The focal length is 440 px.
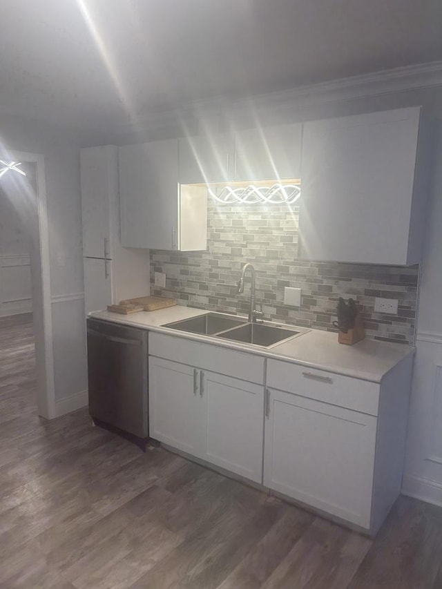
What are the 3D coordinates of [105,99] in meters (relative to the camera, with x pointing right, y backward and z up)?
(-0.74, -2.84, 1.26)

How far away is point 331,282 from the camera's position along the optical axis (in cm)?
269

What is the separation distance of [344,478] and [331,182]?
150cm

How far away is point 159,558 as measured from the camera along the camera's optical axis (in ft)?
6.72

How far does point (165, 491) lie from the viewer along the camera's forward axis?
8.35 ft

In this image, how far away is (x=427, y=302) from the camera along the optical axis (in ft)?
7.85

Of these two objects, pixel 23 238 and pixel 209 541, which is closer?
pixel 209 541

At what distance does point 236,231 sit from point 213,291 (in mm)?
486

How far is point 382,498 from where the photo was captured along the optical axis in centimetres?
223

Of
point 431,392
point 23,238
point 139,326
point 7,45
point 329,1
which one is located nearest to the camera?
point 329,1

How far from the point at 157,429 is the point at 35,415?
1.22 m

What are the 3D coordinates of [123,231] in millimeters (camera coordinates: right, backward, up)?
(-733, -3305, 472)

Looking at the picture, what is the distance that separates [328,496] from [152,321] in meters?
1.49

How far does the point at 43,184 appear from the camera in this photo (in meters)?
3.22

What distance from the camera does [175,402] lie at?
9.19 ft

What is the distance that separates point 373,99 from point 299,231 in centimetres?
86

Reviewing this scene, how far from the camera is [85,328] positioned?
143 inches

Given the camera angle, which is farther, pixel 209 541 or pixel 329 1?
pixel 209 541

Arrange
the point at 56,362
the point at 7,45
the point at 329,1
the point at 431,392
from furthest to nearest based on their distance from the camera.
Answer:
the point at 56,362
the point at 431,392
the point at 7,45
the point at 329,1

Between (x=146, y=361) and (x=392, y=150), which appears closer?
(x=392, y=150)

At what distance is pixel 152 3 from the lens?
164 cm

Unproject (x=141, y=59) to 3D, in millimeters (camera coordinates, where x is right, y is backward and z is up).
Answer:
(-395, -2184, 1167)

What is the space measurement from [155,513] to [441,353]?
5.78ft
